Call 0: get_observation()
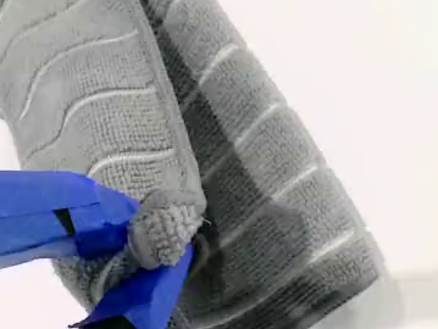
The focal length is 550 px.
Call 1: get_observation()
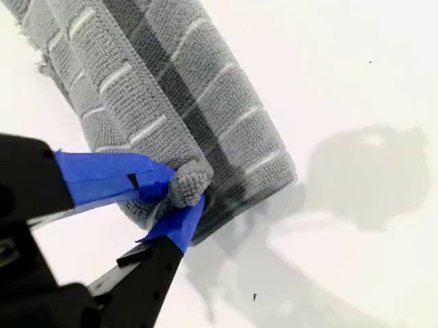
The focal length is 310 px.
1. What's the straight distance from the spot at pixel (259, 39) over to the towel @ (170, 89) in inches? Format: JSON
{"estimate_in": 2.1}
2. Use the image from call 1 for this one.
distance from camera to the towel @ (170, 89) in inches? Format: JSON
{"estimate_in": 6.2}
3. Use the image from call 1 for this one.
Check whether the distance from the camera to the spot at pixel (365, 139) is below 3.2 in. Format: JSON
{"estimate": false}
